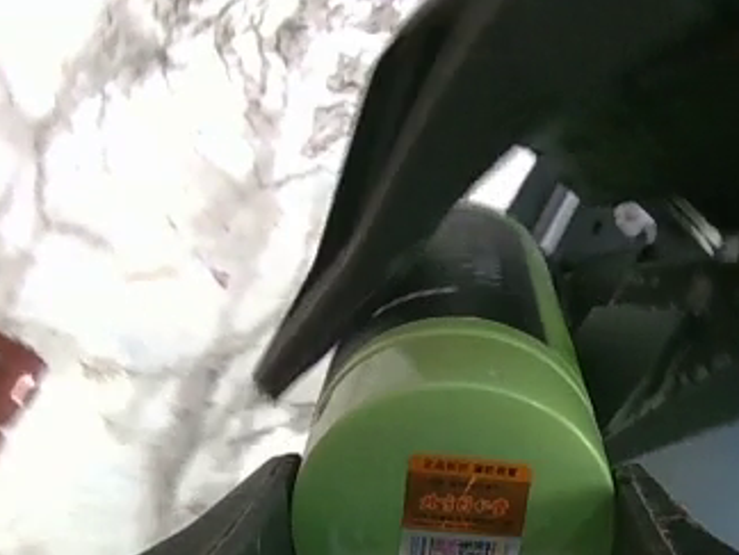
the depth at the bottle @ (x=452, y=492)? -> 13.1 cm
